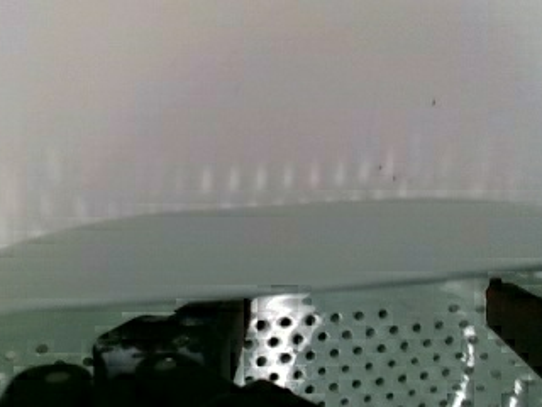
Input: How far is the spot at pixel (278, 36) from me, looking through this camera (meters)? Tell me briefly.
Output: In this image, the depth of the spot at pixel (278, 36) is roughly 0.176 m.
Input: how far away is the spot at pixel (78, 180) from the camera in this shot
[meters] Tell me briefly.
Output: The z-distance from the camera to the spot at pixel (78, 180) is 0.183 m.
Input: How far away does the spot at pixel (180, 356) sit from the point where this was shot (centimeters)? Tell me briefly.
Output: The spot at pixel (180, 356) sits 10.2 cm from the camera.
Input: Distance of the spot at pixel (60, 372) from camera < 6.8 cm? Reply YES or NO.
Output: NO
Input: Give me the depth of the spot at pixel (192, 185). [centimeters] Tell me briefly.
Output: The spot at pixel (192, 185) is at a depth of 18.6 cm.
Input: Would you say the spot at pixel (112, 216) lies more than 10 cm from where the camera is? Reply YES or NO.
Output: YES
